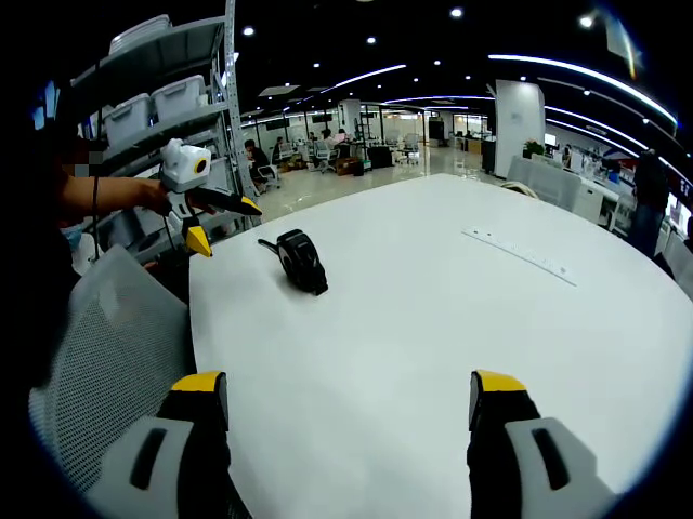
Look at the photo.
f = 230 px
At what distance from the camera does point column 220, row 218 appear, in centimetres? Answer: Roughly 90.9 centimetres.
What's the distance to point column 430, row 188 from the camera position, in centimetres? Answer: Roughly 81.2 centimetres.
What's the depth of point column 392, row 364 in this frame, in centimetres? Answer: Roughly 23.7 centimetres.
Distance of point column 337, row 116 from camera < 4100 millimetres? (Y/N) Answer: N.
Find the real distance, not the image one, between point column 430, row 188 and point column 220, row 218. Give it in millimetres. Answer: Roughly 913 millimetres.
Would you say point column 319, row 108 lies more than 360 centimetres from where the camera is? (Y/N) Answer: Y.
